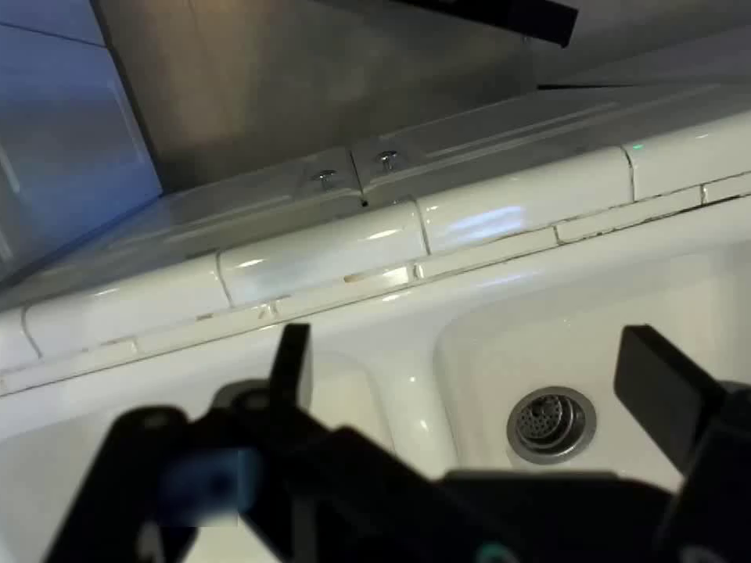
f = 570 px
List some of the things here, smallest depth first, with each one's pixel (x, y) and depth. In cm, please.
- white cabinet: [512, 135], 60.2 cm
- white cabinet: [324, 185], 65.4 cm
- metal sink drain: [549, 425], 72.3 cm

